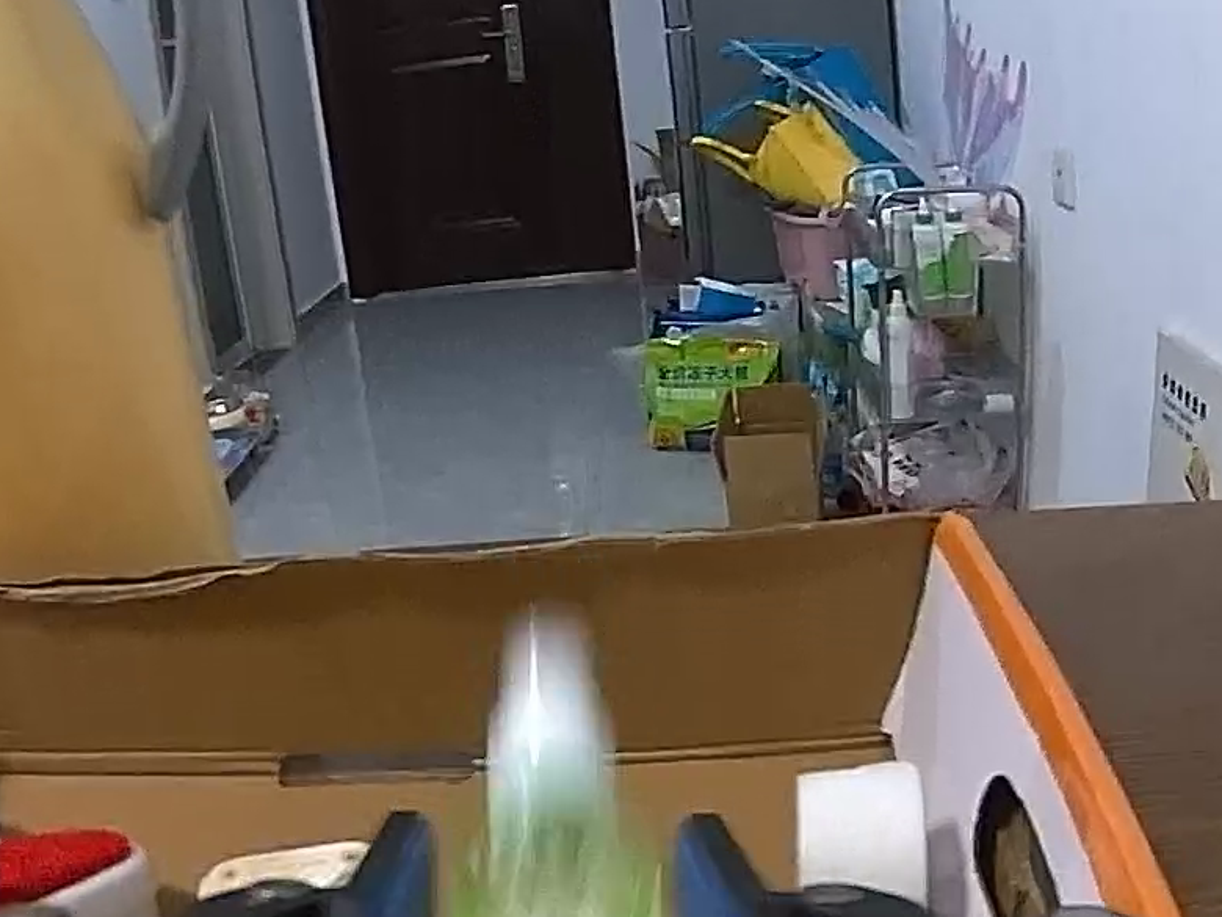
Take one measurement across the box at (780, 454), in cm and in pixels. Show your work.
True size ~ 18.5 cm
Endpoints: (715, 459), (821, 452)
Size in the image = sqrt((821 - 715)**2 + (459 - 452)**2) = 106 px
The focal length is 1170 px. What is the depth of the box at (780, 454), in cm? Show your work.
Depth = focal length * true size / size in the image = 1170 * 18.5 / 106 = 204.2 cm
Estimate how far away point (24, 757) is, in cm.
34.5
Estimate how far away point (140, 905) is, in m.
0.255
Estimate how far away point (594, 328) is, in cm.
388.6
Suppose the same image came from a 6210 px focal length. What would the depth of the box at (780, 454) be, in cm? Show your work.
Depth = focal length * true size / size in the image = 6210 * 18.5 / 106 = 1083.8 cm
